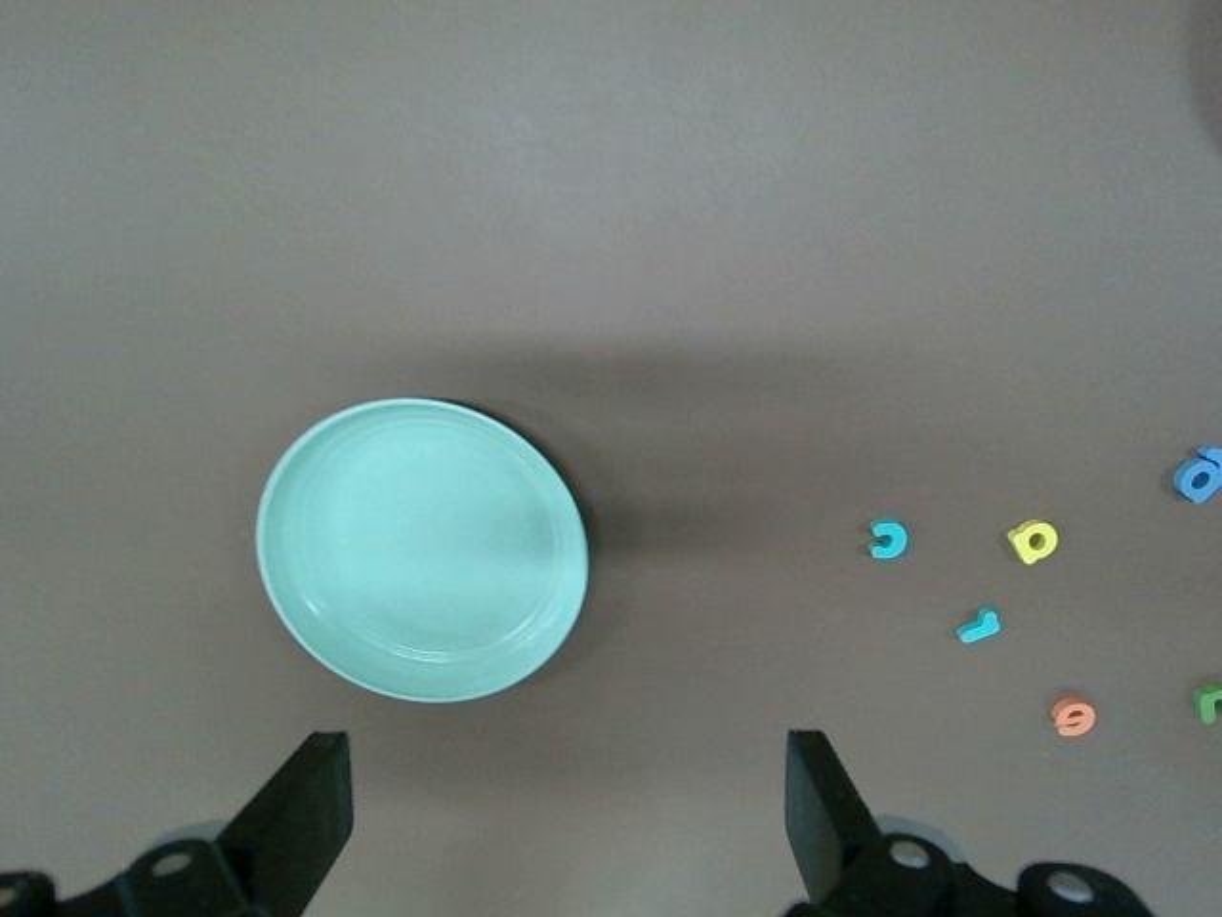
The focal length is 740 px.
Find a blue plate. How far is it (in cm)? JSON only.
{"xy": [422, 535], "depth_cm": 46.2}
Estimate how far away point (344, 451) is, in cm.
44.1
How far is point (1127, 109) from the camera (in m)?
0.392
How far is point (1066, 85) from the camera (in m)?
0.389
